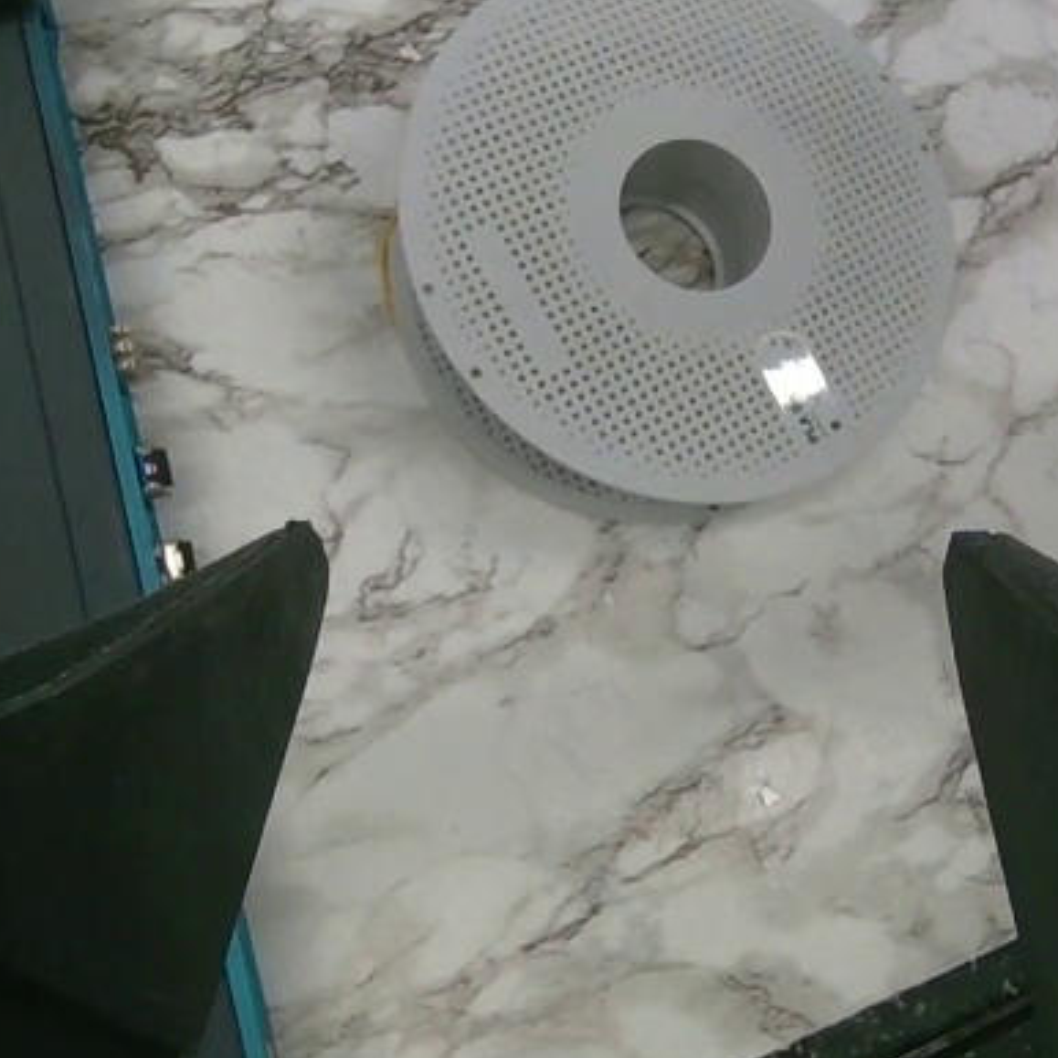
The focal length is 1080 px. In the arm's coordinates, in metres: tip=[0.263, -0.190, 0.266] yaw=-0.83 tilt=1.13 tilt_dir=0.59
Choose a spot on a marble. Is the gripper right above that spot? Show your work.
Marble: pixel (634, 809)
Going straight down, the gripper lands at: (448, 635)
Offset right in the image ~ 0.070 m
Offset up in the image ~ -0.061 m
Image right, in the arm's axes = (cos(yaw), sin(yaw)) = (cos(-0.83), sin(-0.83)) = (0.675, -0.738)
Image up, in the arm's axes = (-sin(yaw), cos(yaw)) = (0.738, 0.675)
Move = offset right * image right + offset up * image up = 0.070 * (0.675, -0.738) + (-0.061) * (0.738, 0.675) = (0.002, -0.093) m
Goal = tip + move = (0.263, -0.190) + (0.002, -0.093) = (0.265, -0.283) m
Length of the move = sqrt(0.002**2 + (-0.093)**2) = 0.093 m
Lined up (within 0.02 m)? 0.093 >= 0.02, so no
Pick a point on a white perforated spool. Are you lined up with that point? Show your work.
White perforated spool: pixel (653, 387)
Going straight down, the gripper lands at: (448, 635)
Offset right in the image ~ 0.055 m
Offset up in the image ~ 0.077 m
Image right, in the arm's axes = (cos(yaw), sin(yaw)) = (cos(-0.83), sin(-0.83)) = (0.675, -0.738)
Image up, in the arm's axes = (-sin(yaw), cos(yaw)) = (0.738, 0.675)
Move = offset right * image right + offset up * image up = 0.055 * (0.675, -0.738) + 0.077 * (0.738, 0.675) = (0.094, 0.011) m
Goal = tip + move = (0.263, -0.190) + (0.094, 0.011) = (0.357, -0.179) m
Length of the move = sqrt(0.094**2 + 0.011**2) = 0.095 m
Lined up (within 0.02 m)? 0.095 >= 0.02, so no
